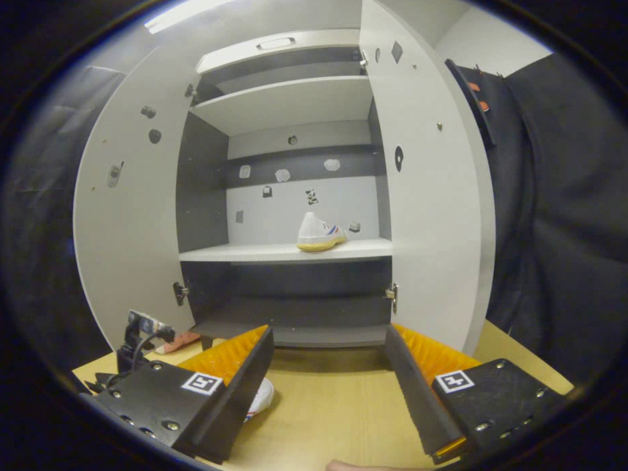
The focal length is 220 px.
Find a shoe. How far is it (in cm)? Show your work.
Pixel: (320, 235)
Endpoints: (300, 227), (333, 245)
Span in the image = √((333 - 300)² + (245 - 227)²) = 38 px
Actual span ≈ 7.3 cm
Depth = focal length × actual span / span in the image = 220 × 7.3 / 38 = 42.3 cm
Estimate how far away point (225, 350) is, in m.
0.100
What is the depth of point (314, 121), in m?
0.650
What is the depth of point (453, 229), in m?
0.163
